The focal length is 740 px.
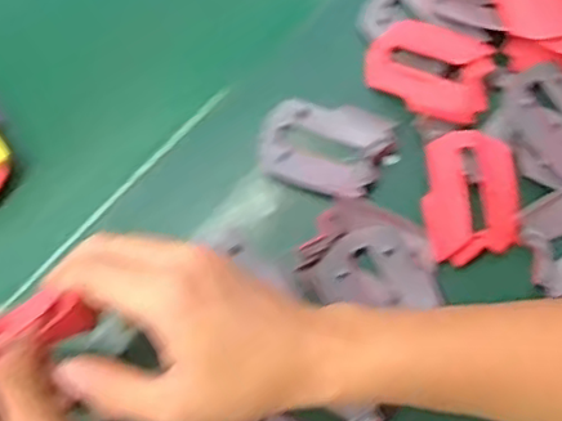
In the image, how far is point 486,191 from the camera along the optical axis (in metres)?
0.455

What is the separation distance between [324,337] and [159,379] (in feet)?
0.246

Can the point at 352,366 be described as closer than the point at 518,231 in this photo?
Yes

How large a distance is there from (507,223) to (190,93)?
0.718 m

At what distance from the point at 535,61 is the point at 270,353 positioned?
26.1 cm

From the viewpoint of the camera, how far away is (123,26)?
1059mm

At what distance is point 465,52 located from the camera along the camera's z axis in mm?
467

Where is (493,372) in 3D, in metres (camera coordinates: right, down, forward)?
(0.108, 0.082, 0.374)

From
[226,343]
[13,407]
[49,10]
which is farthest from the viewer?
[49,10]

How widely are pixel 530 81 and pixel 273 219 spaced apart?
19.0 centimetres

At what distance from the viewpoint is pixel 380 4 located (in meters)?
0.501

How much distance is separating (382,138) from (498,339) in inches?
6.23

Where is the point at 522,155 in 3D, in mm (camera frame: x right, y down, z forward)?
(155, -34, 459)

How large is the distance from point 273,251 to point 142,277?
0.123 m

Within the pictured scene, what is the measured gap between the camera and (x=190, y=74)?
109.8 cm

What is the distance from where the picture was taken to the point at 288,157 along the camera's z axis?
19.01 inches

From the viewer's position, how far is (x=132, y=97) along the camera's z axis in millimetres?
1077

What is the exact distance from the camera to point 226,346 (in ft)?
1.172

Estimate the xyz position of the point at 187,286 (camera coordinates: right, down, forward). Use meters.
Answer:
(-0.039, 0.033, 0.359)

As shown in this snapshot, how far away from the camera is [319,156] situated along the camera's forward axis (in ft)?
1.579

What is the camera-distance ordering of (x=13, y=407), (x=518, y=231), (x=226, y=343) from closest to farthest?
1. (x=226, y=343)
2. (x=13, y=407)
3. (x=518, y=231)

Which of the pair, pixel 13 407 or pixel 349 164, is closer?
pixel 13 407
